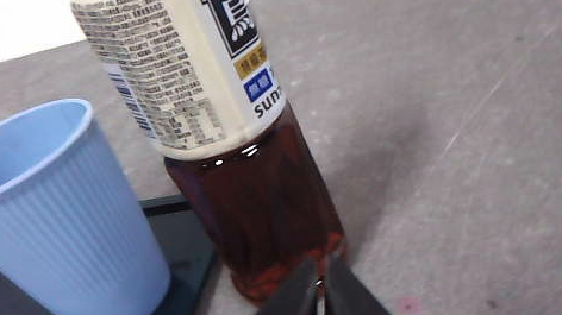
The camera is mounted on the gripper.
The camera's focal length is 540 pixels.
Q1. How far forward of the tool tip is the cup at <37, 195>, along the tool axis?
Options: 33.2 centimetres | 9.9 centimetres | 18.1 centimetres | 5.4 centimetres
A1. 9.9 centimetres

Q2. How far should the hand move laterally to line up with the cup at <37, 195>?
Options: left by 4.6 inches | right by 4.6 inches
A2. left by 4.6 inches

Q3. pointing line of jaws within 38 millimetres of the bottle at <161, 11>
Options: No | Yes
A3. No

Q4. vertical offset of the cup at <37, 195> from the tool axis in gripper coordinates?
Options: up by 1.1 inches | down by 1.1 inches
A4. down by 1.1 inches

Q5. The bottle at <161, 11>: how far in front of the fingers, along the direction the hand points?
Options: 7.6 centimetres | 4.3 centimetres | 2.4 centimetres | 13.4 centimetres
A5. 7.6 centimetres

